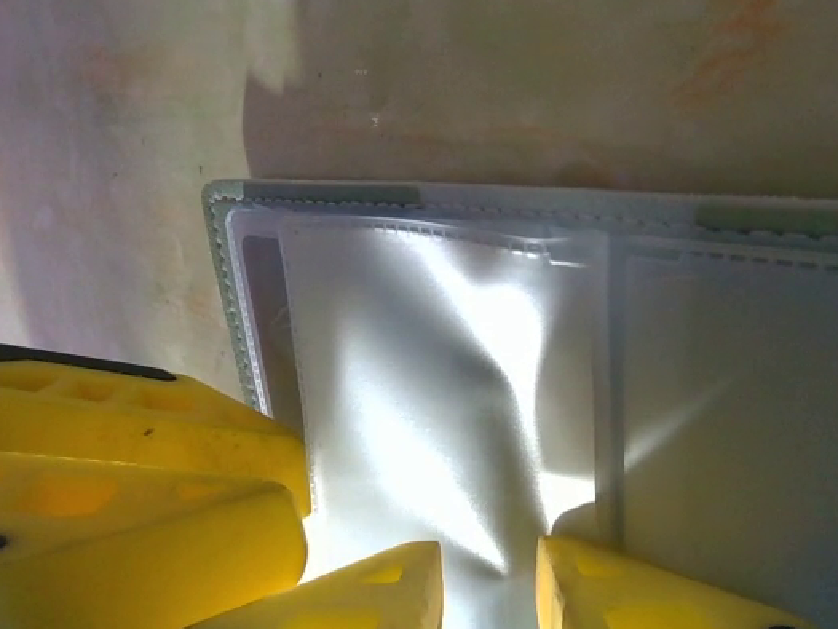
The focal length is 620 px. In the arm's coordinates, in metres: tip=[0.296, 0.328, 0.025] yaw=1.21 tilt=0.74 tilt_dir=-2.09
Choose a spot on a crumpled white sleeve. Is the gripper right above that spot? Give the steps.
Crumpled white sleeve: pixel (428, 403)
Spot straight below the gripper: (517, 548)
Gap right in the image ≈ -0.017 m
Gap up in the image ≈ 0.022 m
Image right, in the arm's axes = (cos(yaw), sin(yaw)) = (cos(1.21), sin(1.21)) = (0.353, 0.936)
Image up, in the arm's axes = (-sin(yaw), cos(yaw)) = (-0.936, 0.353)
Move = gap right × image right + gap up × image up = -0.017 × (0.353, 0.936) + 0.022 × (-0.936, 0.353) = (-0.027, -0.008) m
Goal = tip + move = (0.296, 0.328) + (-0.027, -0.008) = (0.269, 0.320) m
Distance to move = √((-0.027)² + (-0.008)²) = 0.028 m
Lined up (within 0.02 m)? 0.028 ≥ 0.02, so no
